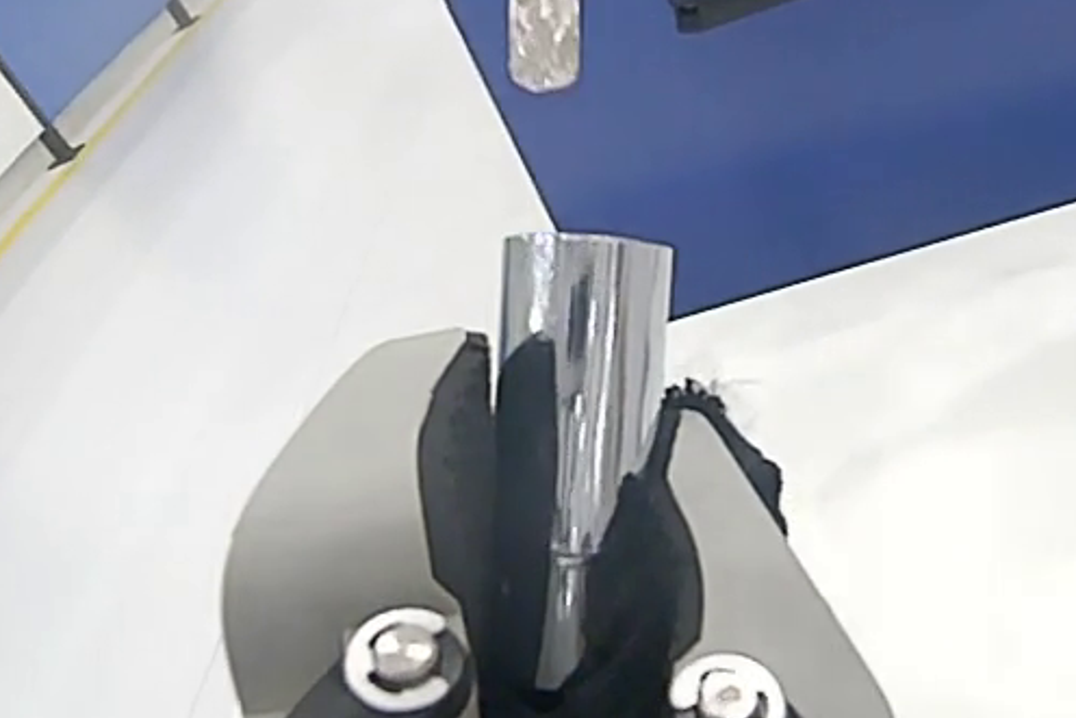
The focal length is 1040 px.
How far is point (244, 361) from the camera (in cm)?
224.9
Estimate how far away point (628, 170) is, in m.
0.687
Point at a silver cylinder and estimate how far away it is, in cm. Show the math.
Location: (578, 291)
Endpoints: (561, 681), (589, 235)
Size in the image = sqrt((589 - 561)^2 + (681 - 235)^2) = 447 px
Physical size: about 4.9 cm
Distance from the camera = focal length * physical size / size in the image = 1040 * 4.9 / 447 = 11.4 cm
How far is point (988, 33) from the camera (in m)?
0.599
